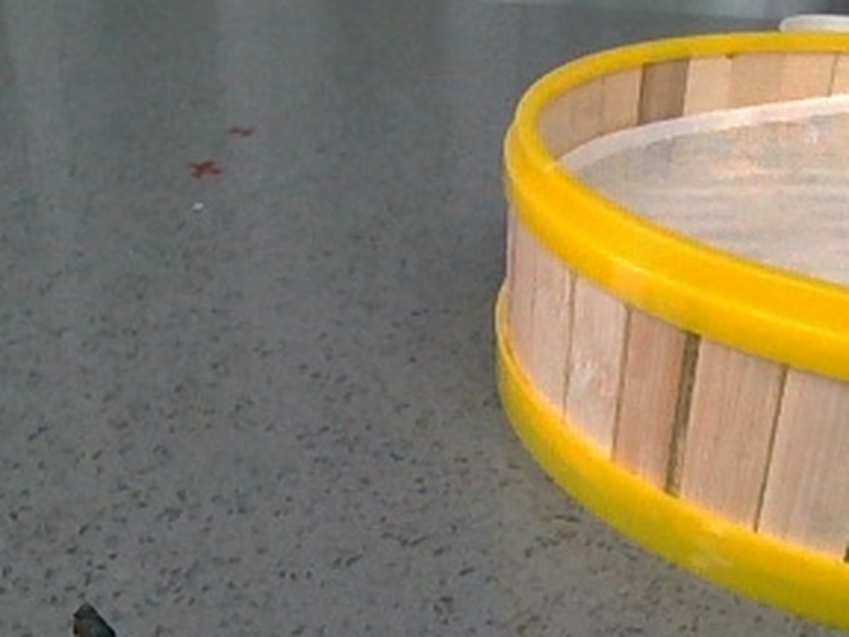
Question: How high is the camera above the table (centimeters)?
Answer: 14.5

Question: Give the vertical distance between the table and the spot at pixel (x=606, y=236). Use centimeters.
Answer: 6.4

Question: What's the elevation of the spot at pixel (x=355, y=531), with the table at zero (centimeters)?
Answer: 0.0

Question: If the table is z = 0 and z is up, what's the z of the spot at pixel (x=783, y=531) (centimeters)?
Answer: 1.8

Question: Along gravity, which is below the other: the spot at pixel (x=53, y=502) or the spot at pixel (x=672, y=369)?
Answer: spot at pixel (x=53, y=502)

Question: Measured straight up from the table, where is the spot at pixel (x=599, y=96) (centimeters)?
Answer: 5.8

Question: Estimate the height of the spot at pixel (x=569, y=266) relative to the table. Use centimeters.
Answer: 5.4

